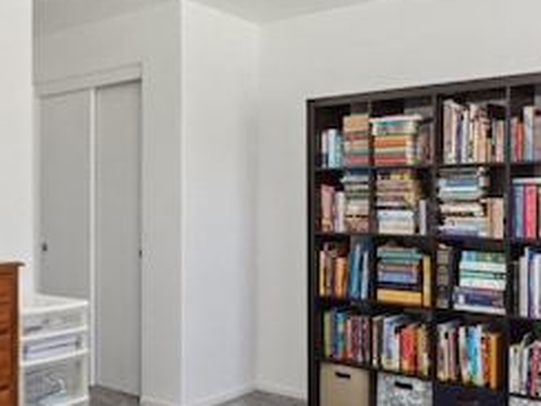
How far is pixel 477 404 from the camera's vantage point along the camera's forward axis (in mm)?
3152

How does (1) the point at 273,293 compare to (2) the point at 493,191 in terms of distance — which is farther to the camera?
(1) the point at 273,293

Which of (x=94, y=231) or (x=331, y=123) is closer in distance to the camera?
(x=331, y=123)

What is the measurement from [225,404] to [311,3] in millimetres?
2502

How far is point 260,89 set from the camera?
14.7ft

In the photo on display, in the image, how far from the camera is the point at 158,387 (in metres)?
4.07

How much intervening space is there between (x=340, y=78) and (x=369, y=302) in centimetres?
140

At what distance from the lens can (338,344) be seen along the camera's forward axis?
12.0ft

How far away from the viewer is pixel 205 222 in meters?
4.09

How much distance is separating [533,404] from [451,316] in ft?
1.93

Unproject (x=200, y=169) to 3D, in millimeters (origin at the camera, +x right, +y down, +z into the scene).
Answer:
(-422, -203, 4066)

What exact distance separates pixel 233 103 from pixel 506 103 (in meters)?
1.80

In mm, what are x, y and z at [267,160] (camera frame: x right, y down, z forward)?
(-21, -279, 4406)

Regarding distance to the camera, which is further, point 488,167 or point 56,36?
point 56,36

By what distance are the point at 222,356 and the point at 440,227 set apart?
5.48 feet

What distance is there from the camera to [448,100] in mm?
3356

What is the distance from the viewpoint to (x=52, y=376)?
9.44ft

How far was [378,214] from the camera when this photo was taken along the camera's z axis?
11.7 ft

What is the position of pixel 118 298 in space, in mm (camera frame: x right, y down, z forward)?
(-1006, 630, 4472)

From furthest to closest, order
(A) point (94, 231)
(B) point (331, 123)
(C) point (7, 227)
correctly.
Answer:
(A) point (94, 231)
(B) point (331, 123)
(C) point (7, 227)

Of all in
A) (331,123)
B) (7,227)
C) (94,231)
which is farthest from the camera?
(94,231)

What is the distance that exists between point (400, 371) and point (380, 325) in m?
0.25

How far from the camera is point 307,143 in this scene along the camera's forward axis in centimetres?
387
